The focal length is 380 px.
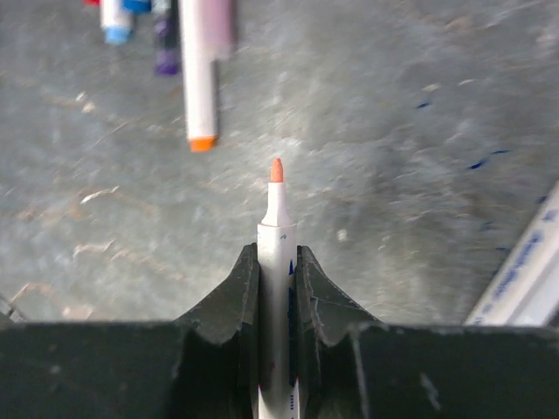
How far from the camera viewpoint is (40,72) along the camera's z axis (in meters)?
0.225

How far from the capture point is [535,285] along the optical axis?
147 millimetres

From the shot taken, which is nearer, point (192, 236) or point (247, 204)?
point (247, 204)

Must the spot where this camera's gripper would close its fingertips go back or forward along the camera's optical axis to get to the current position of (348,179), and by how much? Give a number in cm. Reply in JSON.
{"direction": "forward", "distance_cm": 2.0}

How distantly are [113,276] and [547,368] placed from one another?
263 millimetres

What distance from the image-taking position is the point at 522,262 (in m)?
0.148

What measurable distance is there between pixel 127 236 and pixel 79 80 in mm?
95

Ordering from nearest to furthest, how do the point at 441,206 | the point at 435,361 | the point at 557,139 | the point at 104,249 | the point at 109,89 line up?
the point at 435,361 < the point at 557,139 < the point at 441,206 < the point at 109,89 < the point at 104,249

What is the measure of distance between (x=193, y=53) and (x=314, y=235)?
101 mm

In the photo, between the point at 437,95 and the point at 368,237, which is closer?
the point at 437,95

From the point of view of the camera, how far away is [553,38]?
126 mm

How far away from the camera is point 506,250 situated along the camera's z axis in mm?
152

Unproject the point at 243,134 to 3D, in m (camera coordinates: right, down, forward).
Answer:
(-0.017, -0.036, 0.184)

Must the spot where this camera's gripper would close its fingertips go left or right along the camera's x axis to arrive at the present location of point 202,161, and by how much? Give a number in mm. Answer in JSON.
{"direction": "left", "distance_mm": 41}

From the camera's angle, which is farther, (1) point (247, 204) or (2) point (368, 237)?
(1) point (247, 204)

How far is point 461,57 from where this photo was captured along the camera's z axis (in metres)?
0.138

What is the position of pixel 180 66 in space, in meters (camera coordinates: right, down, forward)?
(-0.048, -0.070, 0.185)

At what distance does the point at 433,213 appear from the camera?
159 mm

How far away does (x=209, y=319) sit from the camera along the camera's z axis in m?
0.078

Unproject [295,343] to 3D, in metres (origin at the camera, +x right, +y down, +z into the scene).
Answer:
(0.005, 0.040, 0.111)

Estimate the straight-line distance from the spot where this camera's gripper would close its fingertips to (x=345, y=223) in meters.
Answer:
0.042

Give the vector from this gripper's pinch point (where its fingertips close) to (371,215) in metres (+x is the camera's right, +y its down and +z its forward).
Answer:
(0.041, -0.015, 0.021)

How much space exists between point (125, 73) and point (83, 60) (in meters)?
0.030

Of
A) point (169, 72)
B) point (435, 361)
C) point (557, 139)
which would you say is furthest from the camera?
point (169, 72)

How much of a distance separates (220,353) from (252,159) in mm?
146

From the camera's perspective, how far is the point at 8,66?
0.234 meters

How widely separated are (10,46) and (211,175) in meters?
0.153
